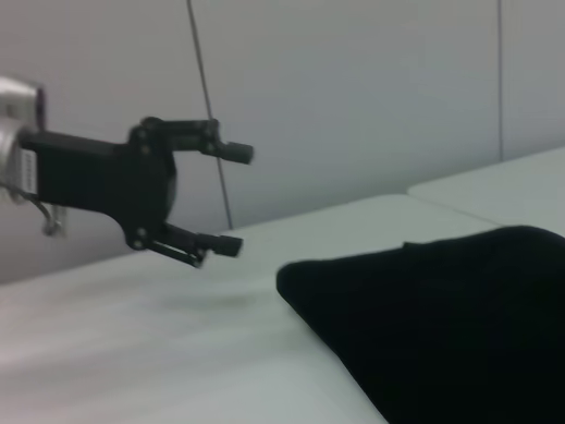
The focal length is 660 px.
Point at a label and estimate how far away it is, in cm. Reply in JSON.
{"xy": [27, 158], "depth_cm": 44.8}
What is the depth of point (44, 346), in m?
0.518
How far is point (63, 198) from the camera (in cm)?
46.2
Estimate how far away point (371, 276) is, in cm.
54.9
